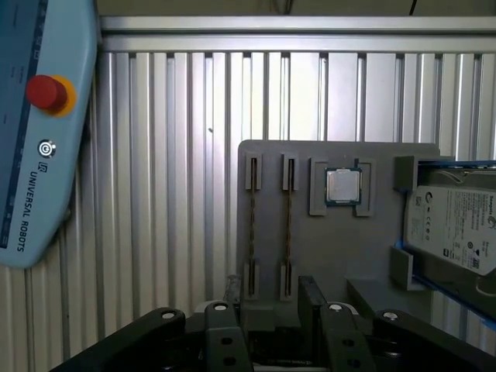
Question: Width of the processor chip please. Report lengths in m.
Answer: 0.035

Question: What depth would a depth sensor at the camera report for the processor chip? Report lengths in m.
Answer: 0.303

